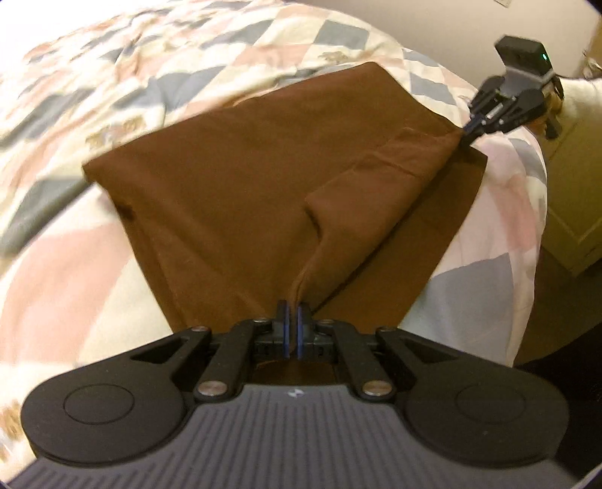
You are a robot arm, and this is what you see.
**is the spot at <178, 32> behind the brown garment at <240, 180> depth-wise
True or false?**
True.

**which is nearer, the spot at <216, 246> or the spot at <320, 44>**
spot at <216, 246>

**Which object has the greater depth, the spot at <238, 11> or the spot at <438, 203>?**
spot at <238, 11>

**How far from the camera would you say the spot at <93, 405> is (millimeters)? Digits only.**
42

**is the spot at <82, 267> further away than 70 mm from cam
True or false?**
True.

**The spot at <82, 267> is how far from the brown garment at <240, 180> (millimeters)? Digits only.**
149

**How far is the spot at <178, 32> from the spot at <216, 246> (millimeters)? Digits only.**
669

